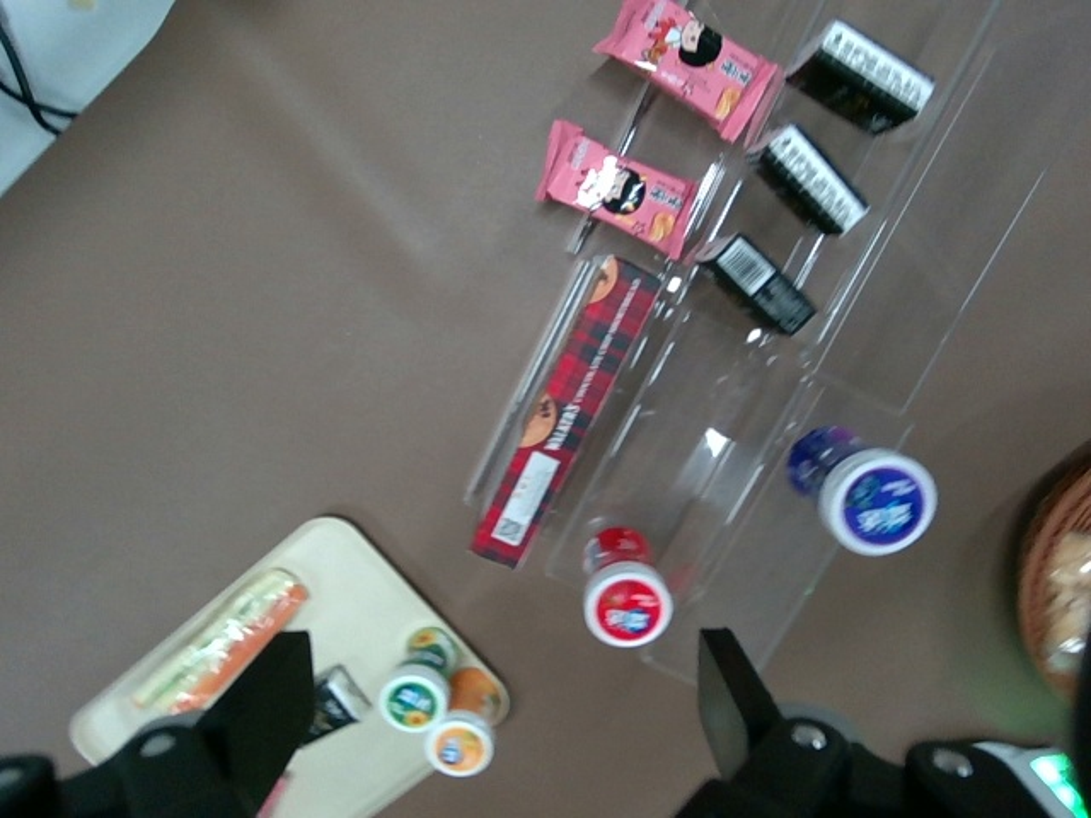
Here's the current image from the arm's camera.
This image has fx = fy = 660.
<question>For a two-finger grasp, how wide is the small black box at pixel (865,84)? No need to be exact.</question>
<answer>47 millimeters</answer>
<question>What's the span of the small black box at pixel (865,84) along its longest direction? No need to be exact.</question>
<answer>77 millimeters</answer>
<question>Depth of the small black box at pixel (865,84) from the viewer? No need to be exact.</question>
<answer>386 millimeters</answer>
